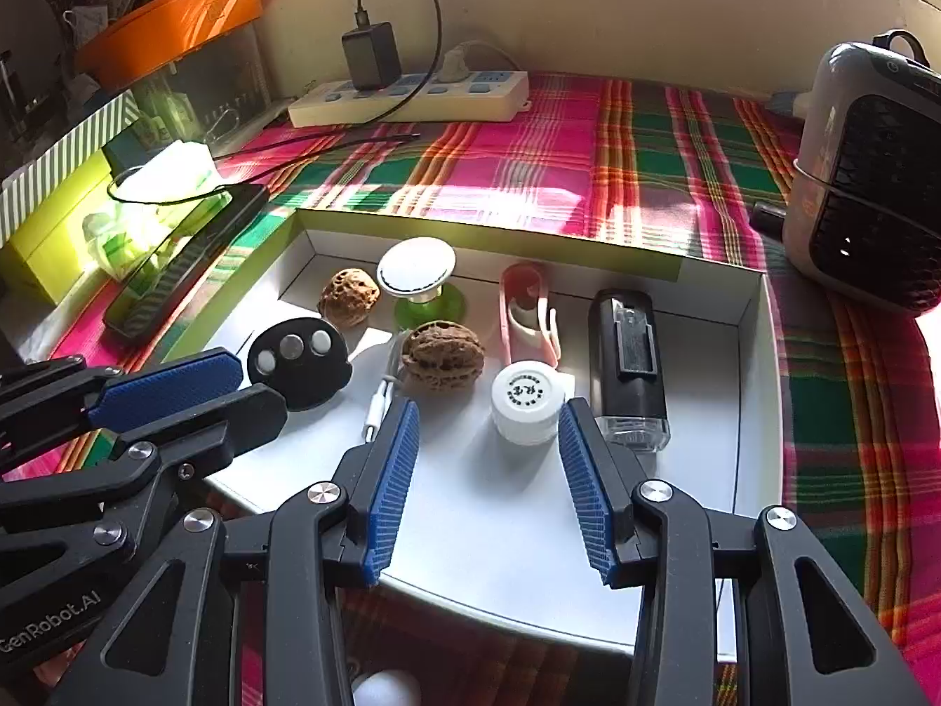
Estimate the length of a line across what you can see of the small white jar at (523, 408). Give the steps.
Actual span ≈ 3.1 cm
Opposite edges: (512, 443), (540, 361)
Span in the image = √((540 − 512)² + (443 − 361)²) = 87 px
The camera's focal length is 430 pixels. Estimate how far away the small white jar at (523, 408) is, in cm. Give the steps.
Depth = focal length × actual span ÷ span in the image = 430 × 3.1 ÷ 87 = 15.3 cm
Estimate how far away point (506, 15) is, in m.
0.395
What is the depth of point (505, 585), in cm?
11.9
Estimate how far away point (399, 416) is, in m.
0.107
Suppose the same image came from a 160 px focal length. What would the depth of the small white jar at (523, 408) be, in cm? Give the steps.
Depth = focal length × actual span ÷ span in the image = 160 × 3.1 ÷ 87 = 5.7 cm
